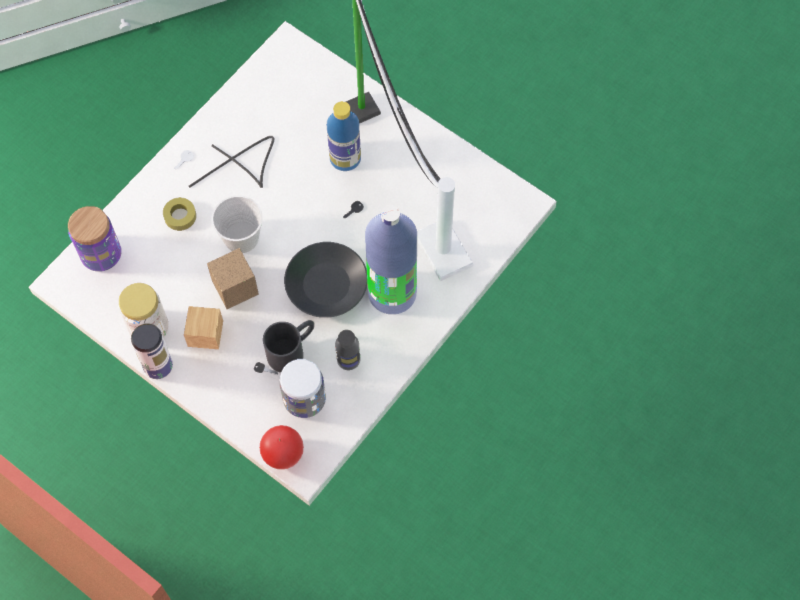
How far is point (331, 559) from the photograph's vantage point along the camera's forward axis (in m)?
3.231

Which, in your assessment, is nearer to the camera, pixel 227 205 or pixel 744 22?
pixel 227 205

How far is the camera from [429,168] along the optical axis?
254.3 centimetres

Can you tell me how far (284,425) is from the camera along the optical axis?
2.528 m

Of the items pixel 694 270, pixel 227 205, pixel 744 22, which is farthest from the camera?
pixel 744 22

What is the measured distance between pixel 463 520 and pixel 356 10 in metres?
1.242

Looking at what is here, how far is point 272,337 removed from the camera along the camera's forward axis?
2614 mm

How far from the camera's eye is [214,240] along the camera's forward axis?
2.728 metres

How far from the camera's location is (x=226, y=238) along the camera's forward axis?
2.642 m

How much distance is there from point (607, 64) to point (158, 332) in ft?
5.513

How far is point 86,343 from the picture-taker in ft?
11.291

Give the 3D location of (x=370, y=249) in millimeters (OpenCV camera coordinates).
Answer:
(-49, -84, 2461)

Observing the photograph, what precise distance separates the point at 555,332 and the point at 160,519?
0.994 metres

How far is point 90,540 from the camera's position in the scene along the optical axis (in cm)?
208.4

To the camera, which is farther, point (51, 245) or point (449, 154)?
point (51, 245)

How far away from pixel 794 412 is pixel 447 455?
0.794m

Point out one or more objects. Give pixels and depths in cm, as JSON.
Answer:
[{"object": "cup", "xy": [238, 222], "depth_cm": 273.7}, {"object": "box", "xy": [233, 278], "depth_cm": 261.0}]

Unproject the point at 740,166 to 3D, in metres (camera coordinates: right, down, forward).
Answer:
(0.832, -0.326, 3.625)
